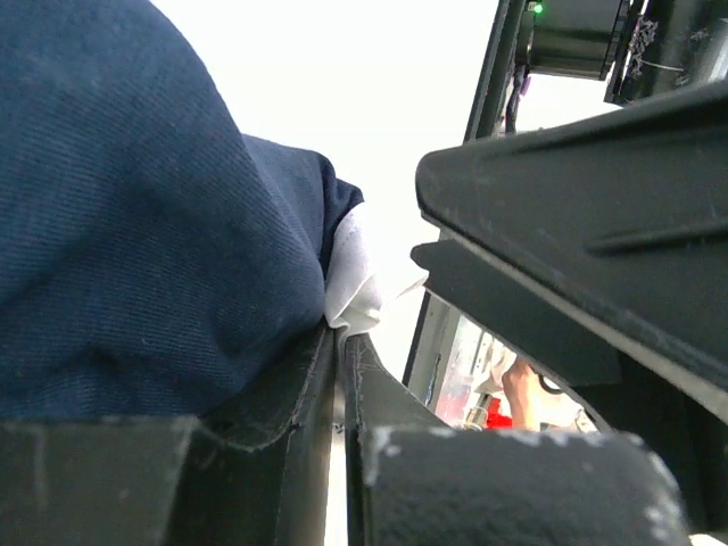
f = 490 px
Prompt: If I'm looking through this camera, how far away is the spot at pixel (322, 304)?
Response: The spot at pixel (322, 304) sits about 12.7 cm away.

Prompt: Find out if the spot at pixel (449, 299) is farther than 32 cm from the camera
Response: no

Prompt: Which is nearest the camera out of the spot at pixel (180, 393) and the navy fabric at pixel (84, 228)? Not visible? Then just say "None".
Response: Should be the navy fabric at pixel (84, 228).

